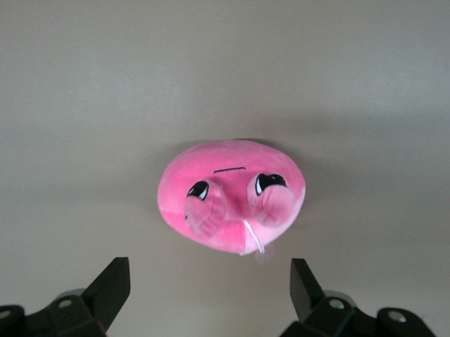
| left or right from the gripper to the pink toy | right |
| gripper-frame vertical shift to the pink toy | up: 3 cm |
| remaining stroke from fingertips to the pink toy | 12 cm |
